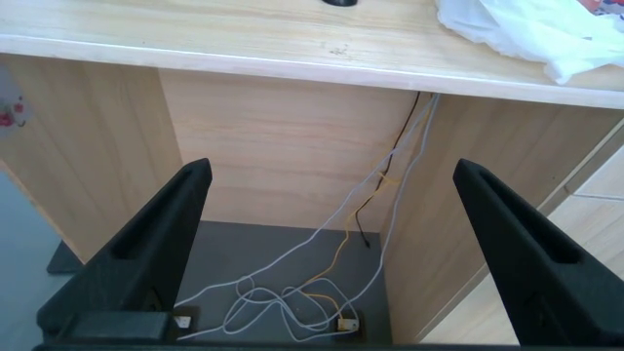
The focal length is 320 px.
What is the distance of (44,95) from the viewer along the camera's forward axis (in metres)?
0.503

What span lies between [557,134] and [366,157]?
23.98 inches

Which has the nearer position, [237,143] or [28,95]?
[28,95]

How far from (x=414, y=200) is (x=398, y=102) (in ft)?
0.955

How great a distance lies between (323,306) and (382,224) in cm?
38.9

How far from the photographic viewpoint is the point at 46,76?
19.87 inches

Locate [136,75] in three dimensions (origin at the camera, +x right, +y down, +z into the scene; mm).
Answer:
(-413, -247, 759)

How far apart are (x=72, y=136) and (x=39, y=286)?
0.766 m

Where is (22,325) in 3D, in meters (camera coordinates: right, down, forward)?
(-0.865, 0.425, 0.979)

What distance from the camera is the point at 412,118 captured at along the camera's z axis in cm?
94.0

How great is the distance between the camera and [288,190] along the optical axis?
1183 mm

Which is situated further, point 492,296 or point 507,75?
point 492,296

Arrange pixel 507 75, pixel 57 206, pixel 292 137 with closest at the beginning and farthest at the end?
pixel 507 75
pixel 57 206
pixel 292 137

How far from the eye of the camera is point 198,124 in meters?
0.977

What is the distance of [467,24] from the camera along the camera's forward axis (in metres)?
0.380

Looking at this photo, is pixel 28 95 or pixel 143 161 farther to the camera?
pixel 143 161

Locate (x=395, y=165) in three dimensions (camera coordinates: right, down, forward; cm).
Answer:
(26.5, -5.3, 106.5)

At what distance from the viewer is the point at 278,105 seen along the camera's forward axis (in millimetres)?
921

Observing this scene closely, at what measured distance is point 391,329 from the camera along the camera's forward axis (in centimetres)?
111.7

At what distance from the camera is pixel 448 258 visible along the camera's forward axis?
29.81 inches

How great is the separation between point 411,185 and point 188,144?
0.711 metres

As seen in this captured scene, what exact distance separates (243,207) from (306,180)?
0.963ft

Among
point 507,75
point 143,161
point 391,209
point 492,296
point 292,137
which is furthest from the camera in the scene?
point 391,209
